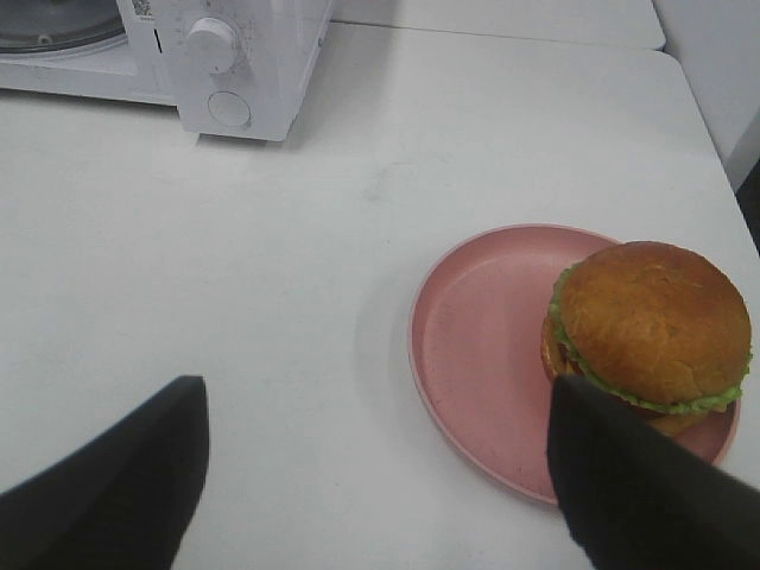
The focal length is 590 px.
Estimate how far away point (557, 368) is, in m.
0.360
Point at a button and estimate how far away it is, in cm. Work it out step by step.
Location: (230, 112)
Edges: (209, 109), (249, 109)
Size in the image = 249 - 209 = 40 px
Actual size: about 3.5 cm
Depth = focal length * actual size / size in the image = 590 * 3.5 / 40 = 51.6 cm
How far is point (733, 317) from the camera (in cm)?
30.0
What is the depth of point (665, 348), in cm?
30.3
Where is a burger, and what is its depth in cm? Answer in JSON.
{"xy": [645, 320], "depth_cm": 30.9}
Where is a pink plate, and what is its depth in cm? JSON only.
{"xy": [479, 311], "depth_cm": 41.7}
